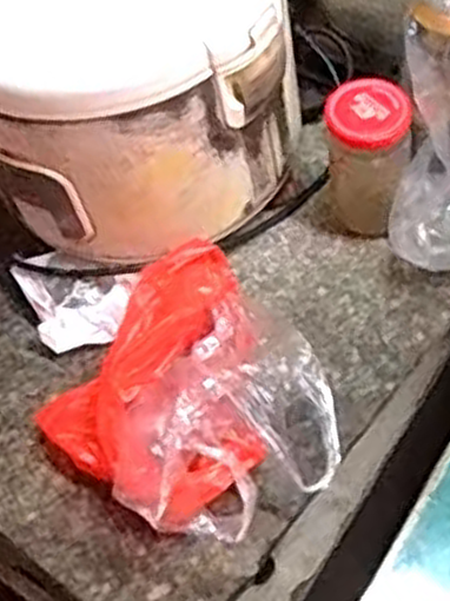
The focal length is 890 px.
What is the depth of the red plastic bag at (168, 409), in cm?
61.5
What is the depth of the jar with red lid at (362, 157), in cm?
71.2
